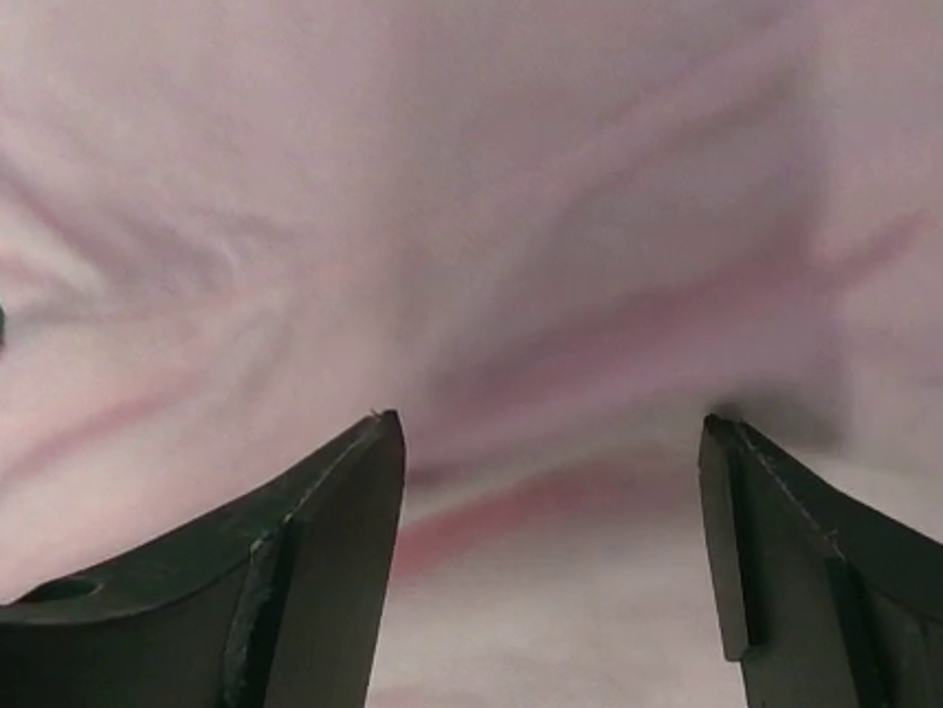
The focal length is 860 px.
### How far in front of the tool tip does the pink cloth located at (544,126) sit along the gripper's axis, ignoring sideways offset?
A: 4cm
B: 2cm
A

